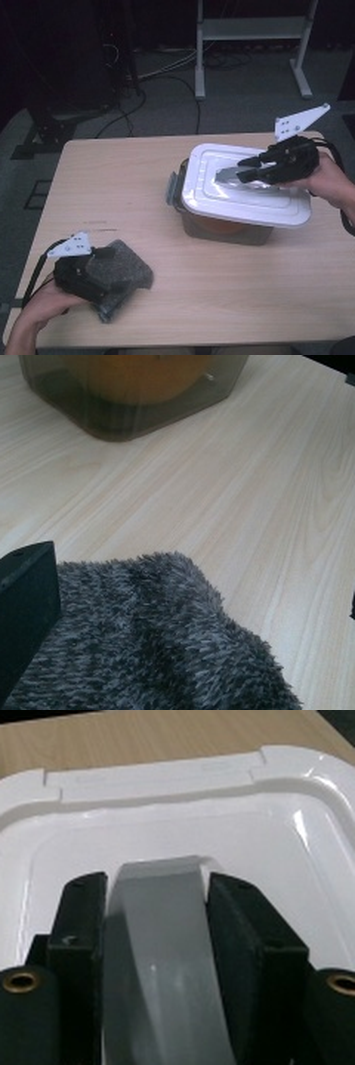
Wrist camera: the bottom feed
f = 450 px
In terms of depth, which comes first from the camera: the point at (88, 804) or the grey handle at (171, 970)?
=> Pretty sure it's the grey handle at (171, 970).
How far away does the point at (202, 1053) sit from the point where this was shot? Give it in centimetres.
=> I'd say 7.5 centimetres.
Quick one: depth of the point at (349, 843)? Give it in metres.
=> Approximately 0.177 metres.
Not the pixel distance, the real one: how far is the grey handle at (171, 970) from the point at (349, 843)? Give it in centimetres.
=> I get 11.8 centimetres.
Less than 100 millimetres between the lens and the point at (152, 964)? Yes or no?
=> yes
